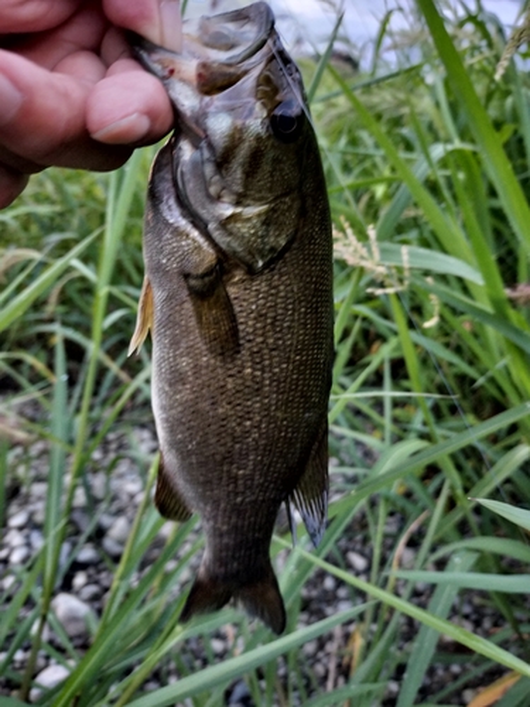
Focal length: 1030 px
the pebble @ (71, 614) range from camera (centimeters)	77.5
